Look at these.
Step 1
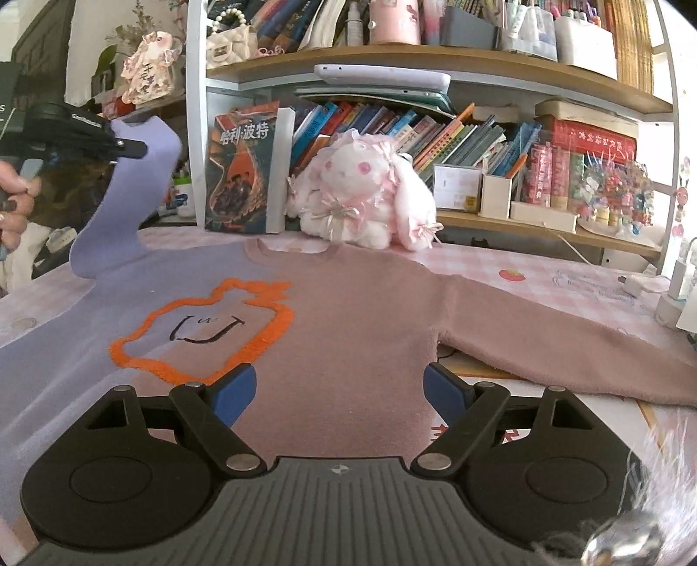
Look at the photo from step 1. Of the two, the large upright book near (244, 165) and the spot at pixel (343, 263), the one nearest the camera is the spot at pixel (343, 263).
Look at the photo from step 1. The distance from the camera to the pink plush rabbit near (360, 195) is 438 mm.
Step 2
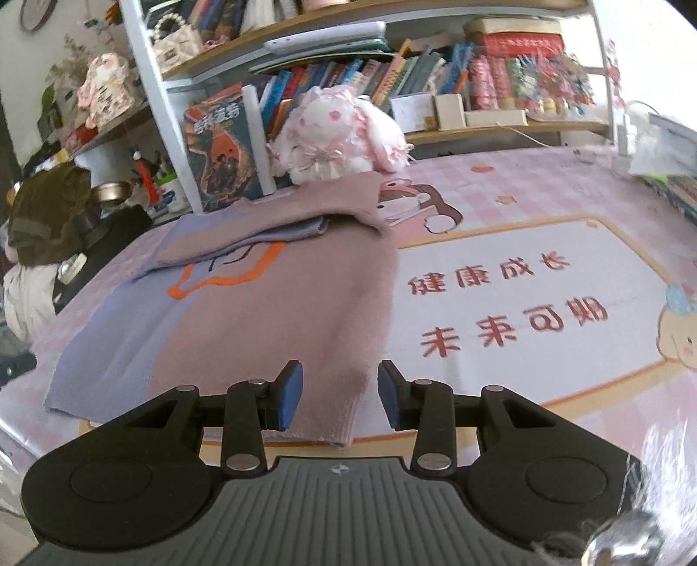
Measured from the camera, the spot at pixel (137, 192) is 773 mm away.
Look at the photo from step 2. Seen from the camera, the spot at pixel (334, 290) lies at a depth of 251 mm.
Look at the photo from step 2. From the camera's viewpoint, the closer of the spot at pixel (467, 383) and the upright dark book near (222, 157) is the spot at pixel (467, 383).
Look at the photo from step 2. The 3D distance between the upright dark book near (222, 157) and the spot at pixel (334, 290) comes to 460 mm.
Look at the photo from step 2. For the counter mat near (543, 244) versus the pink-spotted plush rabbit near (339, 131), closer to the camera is the counter mat.
